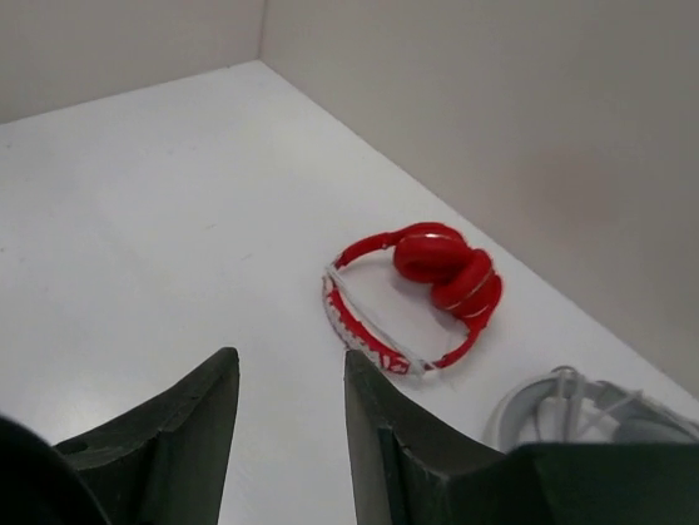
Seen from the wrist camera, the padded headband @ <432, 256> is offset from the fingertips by 14.1cm to the right.
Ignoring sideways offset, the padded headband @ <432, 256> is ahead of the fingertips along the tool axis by 30.6cm.
